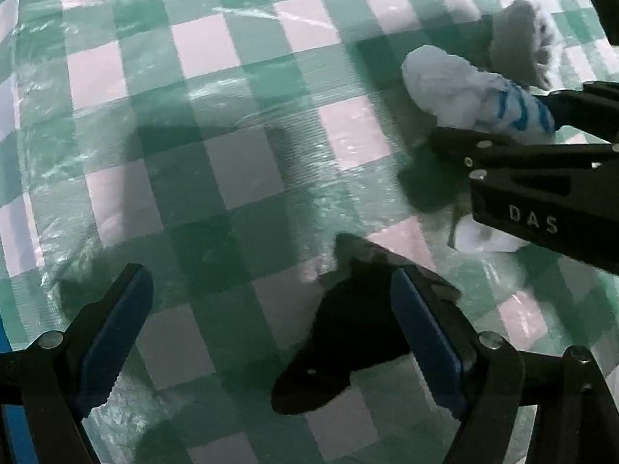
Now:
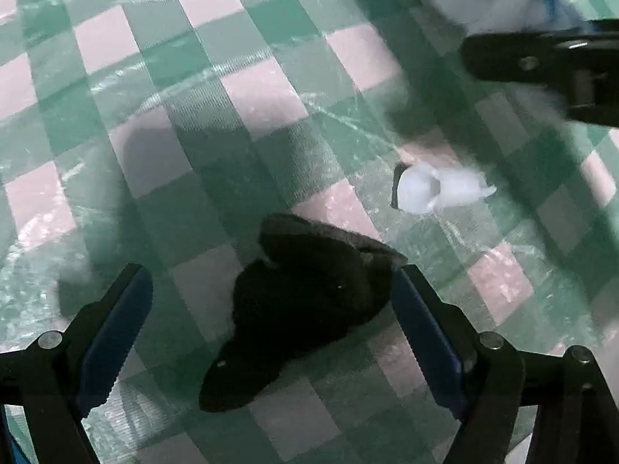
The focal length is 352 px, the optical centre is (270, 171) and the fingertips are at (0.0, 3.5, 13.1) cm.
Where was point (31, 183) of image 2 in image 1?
[117, 179]
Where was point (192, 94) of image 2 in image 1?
[291, 118]
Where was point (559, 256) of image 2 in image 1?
[571, 305]
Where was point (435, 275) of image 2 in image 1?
[472, 308]
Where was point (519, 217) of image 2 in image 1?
[544, 267]
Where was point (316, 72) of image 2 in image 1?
[401, 116]
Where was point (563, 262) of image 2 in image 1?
[573, 310]
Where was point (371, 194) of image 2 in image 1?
[433, 232]
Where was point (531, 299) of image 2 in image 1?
[544, 337]
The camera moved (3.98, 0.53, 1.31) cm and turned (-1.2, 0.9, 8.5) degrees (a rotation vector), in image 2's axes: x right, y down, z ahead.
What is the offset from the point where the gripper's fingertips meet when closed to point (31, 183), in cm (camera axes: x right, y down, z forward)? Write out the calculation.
Same point in image 1: (117, 179)
Lens distortion: too large to triangulate
Depth by eye: about 13.8 cm
Right of the camera: about -11.2 cm
Down from the camera: about 0.5 cm
From the fingertips = (right, down, depth) - fingertips = (-11.2, 0.5, 13.8) - (0.0, 3.5, 13.1) = (-11.2, -3.0, 0.7) cm
Between the fingers? no
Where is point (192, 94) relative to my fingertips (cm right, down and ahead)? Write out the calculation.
Same point in image 1: (291, 118)
Lens distortion: small
Without the rotation = (291, 118) rotated by (1.2, -0.9, -8.5) degrees = (277, 108)
Parallax in x = 277 - 192 = 85 px
Pixels from centre = 277 - 270 = 7 px
Depth = (focal length * move right - pixels from centre * move ahead) / parallax = (352 * 3.98 - 7 * 1.31) / 85 = (1400.96 - 9.17) / 85 = 1391.79 / 85 = 16.4 cm
Right of the camera = (x - centre x) * depth / focal length = (192 - 270) * 16.4 / 352 = -3.6 cm
Down from the camera = (y - centre y) * depth / focal length = (94 - 171) * 16.4 / 352 = -3.6 cm
From the fingertips = (right, down, depth) - fingertips = (-3.6, -3.6, 16.4) - (0.0, 3.5, 13.1) = (-3.6, -7.1, 3.3) cm
Between the fingers? no
